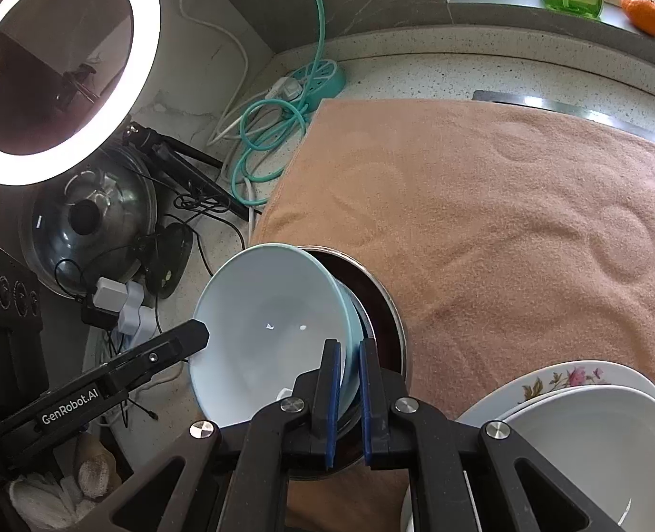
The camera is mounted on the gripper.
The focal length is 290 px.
What's farther from the viewpoint: the spot at pixel column 280, row 302 or the spot at pixel column 213, row 424? Answer in a sentence. -> The spot at pixel column 280, row 302 sits farther back.
What's the camera's distance to the spot at pixel column 244, row 120? Tell me briefly. -> Maybe 351 millimetres.
i need the depth for the spot at pixel column 456, row 447
Answer in a sentence. -> The spot at pixel column 456, row 447 sits about 60 millimetres away.
Please report the distance between the lens and the spot at pixel column 296, row 203. Tell me briefly. -> Looks like 297 millimetres.
Find the distance between the spot at pixel column 490, row 281 and the camera. Answer in a sentence. -> The spot at pixel column 490, row 281 sits about 185 millimetres away.
Checking: how far is the spot at pixel column 518, row 413 from the spot at pixel column 456, row 447? Tell me briefly. -> 84 millimetres
Under 200 millimetres from the camera, the spot at pixel column 518, row 413? -> yes
